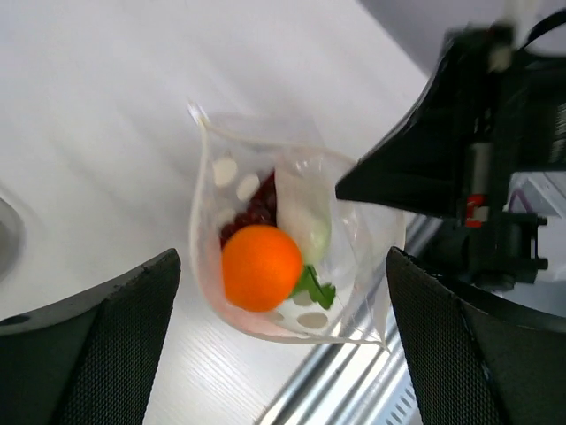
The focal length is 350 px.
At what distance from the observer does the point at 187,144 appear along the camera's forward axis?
1.383ft

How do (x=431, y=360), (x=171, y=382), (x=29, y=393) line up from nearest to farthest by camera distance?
(x=29, y=393) < (x=431, y=360) < (x=171, y=382)

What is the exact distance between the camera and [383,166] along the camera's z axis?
0.23 metres

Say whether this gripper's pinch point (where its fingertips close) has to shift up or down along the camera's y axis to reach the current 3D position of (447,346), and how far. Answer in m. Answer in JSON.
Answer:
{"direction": "down", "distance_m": 0.020}

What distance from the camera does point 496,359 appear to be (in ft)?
0.24

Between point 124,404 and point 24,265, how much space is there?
1.046 ft

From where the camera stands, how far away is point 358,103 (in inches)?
20.70

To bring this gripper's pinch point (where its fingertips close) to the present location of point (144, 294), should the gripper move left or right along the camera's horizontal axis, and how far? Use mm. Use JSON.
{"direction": "left", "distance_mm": 45}

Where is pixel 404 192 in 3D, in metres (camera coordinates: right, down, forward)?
(0.079, -0.012, 0.229)

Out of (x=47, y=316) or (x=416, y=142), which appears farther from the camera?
(x=416, y=142)

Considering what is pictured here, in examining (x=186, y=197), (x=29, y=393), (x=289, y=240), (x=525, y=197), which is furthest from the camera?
(x=525, y=197)

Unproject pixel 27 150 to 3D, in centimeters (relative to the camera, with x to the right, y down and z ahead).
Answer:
(-27.0, -6.2, 36.4)

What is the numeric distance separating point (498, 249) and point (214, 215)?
314mm

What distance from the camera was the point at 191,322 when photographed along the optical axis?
37.9cm

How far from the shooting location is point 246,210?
0.37m

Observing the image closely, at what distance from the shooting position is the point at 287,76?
49.3 centimetres

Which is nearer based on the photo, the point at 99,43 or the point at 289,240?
the point at 289,240

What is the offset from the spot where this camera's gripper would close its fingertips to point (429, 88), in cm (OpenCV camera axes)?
(8.3, -8.5, 4.5)

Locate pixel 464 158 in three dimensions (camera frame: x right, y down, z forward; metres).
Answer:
(0.101, -0.029, 0.194)

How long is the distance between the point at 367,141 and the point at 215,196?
0.881ft

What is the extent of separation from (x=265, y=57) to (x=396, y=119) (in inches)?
8.71

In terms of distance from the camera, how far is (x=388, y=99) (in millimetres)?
548

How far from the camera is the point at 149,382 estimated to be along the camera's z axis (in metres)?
0.12

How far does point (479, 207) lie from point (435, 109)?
0.06 m

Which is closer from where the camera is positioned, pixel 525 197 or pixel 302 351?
pixel 302 351

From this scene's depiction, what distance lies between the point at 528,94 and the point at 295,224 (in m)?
0.22

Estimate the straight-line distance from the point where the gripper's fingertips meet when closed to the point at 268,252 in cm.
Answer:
14.7
